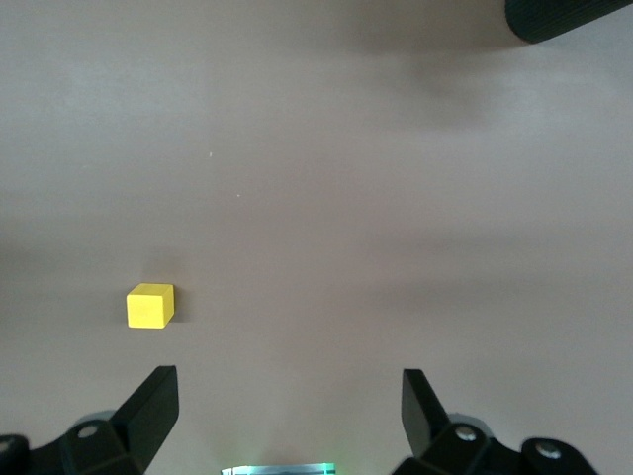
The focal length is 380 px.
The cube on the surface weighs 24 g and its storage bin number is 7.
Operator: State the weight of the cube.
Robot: 24 g
Operator: So how far away from us is pixel (118, 291) in this picture (mm)? Answer in JSON.
Robot: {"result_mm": 568}
Operator: I'm trying to tell which is farther from the camera, pixel (141, 445) or the block at pixel (148, 305). Answer in JSON.
Robot: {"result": "block at pixel (148, 305)"}
Operator: What's the z-distance of pixel (180, 62) from the camera (mm)? Answer in JSON.
Robot: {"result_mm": 502}
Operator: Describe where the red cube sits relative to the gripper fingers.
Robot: The cube is actually yellow, and it sits just above the left gripper finger in the image.
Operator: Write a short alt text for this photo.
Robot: A small cube rests on a plain pale surface, seen from above a robot's open black gripper.
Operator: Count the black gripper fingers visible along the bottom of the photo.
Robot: Two gripper fingers
Operator: Tell me how far into the scene pixel (238, 46) sits, measured from the camera. Report lengths in mm. Answer in JSON.
Robot: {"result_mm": 501}
